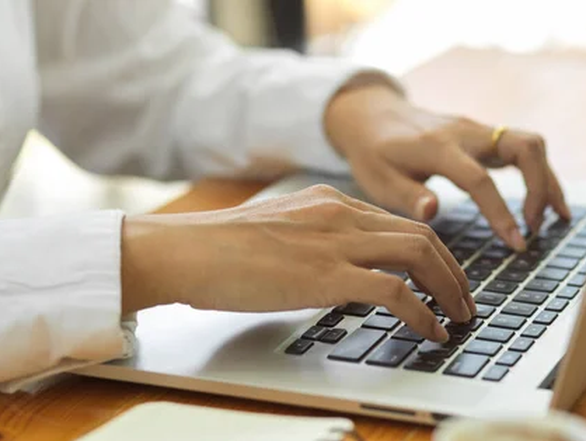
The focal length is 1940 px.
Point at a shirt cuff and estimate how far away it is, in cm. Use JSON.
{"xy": [318, 103], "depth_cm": 125.3}
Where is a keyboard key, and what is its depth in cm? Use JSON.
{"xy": [356, 344], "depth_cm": 91.5}
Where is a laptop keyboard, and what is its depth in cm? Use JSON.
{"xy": [495, 294], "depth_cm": 99.4}
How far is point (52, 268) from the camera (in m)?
0.913
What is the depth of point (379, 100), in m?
1.228
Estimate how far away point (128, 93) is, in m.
1.348
